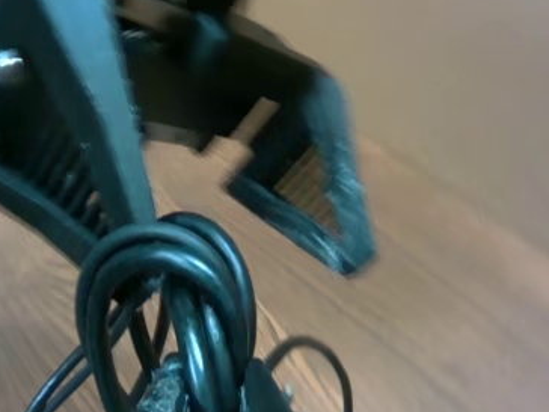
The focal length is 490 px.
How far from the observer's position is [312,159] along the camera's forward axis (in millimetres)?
188

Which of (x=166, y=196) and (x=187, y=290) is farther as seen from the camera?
(x=166, y=196)

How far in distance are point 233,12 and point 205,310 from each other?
0.396 ft

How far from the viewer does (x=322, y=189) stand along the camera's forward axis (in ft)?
0.608

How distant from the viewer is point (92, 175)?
0.104 meters

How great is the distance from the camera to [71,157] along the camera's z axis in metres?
0.111

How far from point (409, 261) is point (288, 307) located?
173 millimetres

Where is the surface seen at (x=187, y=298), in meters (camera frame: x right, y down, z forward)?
(-0.017, 0.018, 0.093)

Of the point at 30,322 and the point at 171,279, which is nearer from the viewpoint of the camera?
the point at 171,279

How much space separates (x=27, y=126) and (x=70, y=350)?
0.410 meters

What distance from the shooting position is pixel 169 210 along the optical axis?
65.0cm

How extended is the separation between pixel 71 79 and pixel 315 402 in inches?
16.32

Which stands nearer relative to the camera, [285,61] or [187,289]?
[187,289]

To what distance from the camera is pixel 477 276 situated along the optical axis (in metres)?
0.605

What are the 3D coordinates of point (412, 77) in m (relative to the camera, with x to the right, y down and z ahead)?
(0.207, -0.194, 0.758)

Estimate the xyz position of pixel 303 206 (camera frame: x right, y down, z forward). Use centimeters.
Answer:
(1.1, 0.0, 19.4)

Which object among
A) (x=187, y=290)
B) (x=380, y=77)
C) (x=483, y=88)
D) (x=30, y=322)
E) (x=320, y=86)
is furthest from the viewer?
(x=380, y=77)

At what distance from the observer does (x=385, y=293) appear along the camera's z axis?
1.870 feet

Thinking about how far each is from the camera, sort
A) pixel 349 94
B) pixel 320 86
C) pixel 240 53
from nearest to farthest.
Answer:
1. pixel 240 53
2. pixel 320 86
3. pixel 349 94

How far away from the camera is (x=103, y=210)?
4.13 inches

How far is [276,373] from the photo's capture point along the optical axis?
472 mm

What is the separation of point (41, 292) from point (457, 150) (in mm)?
588

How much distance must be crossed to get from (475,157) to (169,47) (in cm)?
63.2
